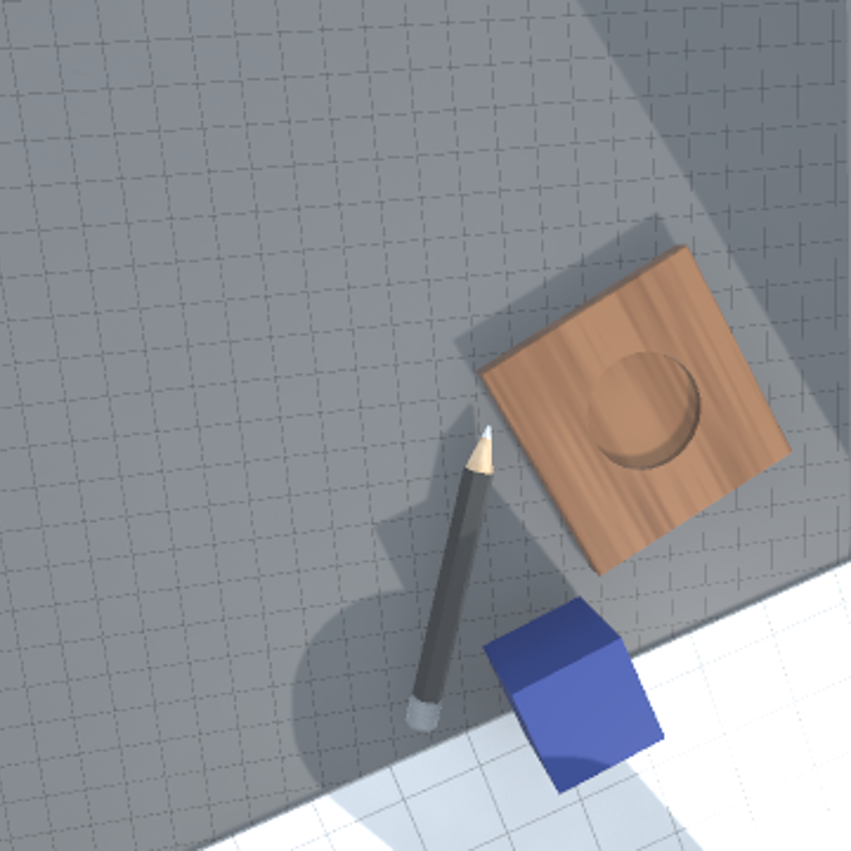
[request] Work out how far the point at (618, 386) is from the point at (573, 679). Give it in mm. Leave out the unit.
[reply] 91
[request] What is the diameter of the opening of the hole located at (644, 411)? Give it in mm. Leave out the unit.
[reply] 38
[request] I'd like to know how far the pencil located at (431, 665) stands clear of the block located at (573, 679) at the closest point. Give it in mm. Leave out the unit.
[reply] 10
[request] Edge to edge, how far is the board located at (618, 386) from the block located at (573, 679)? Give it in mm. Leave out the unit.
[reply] 9
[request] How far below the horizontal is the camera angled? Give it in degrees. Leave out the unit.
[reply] 76
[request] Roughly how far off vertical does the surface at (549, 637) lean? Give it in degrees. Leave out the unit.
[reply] 0
